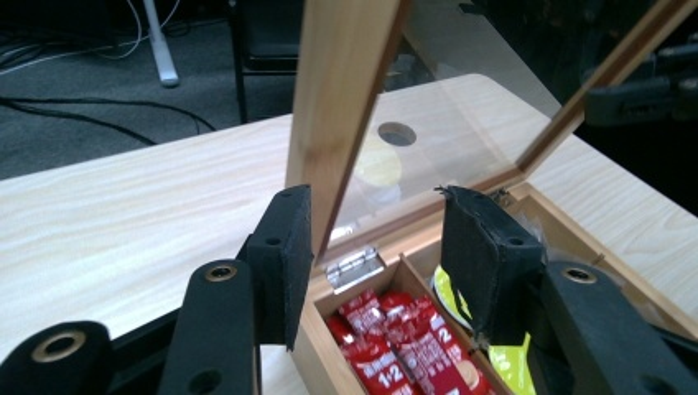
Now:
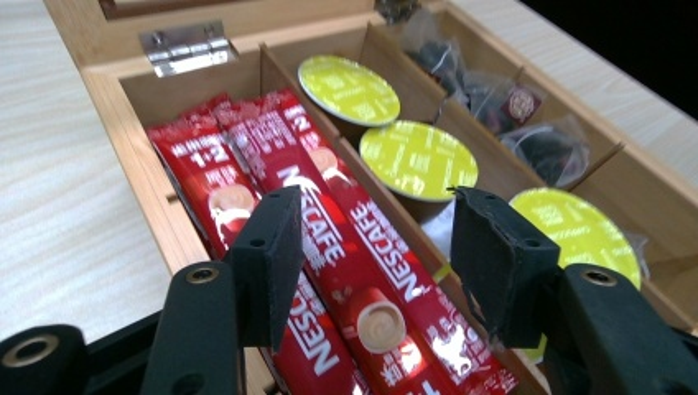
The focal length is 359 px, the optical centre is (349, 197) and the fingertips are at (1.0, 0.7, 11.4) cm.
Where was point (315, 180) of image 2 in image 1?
[464, 391]
